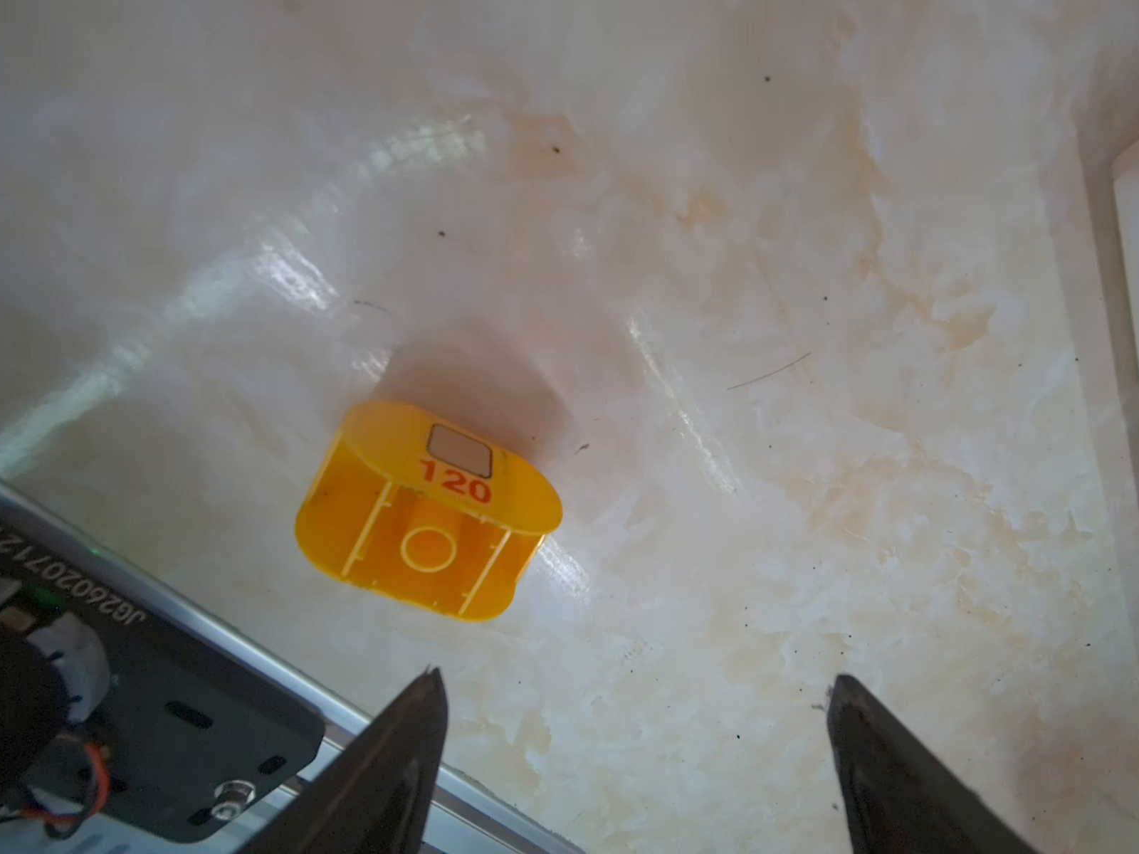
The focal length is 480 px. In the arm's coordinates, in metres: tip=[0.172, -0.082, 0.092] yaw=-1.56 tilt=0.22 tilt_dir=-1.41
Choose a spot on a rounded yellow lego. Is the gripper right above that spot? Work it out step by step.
Rounded yellow lego: at (426, 517)
Going straight down, the gripper lands at: (577, 469)
Offset right in the image ≈ -0.042 m
Offset up in the image ≈ 0.015 m, after correcting for the viewing angle (in raw pixels, the point is below the landing spot)
Image right, in the arm's axes = (cos(yaw), sin(yaw)) = (cos(-1.56), sin(-1.56)) = (0.011, -1.000)
Image up, in the arm's axes = (-sin(yaw), cos(yaw)) = (1.000, 0.011)
Move = offset right × image right + offset up × image up = -0.042 × (0.011, -1.000) + 0.015 × (1.000, 0.011) = (0.015, 0.042) m
Goal = tip + move = (0.172, -0.082) + (0.015, 0.042) = (0.187, -0.040) m
Length of the move = √(0.015² + 0.042²) = 0.045 m
Lined up (within 0.02 m)? 0.045 ≥ 0.02, so no
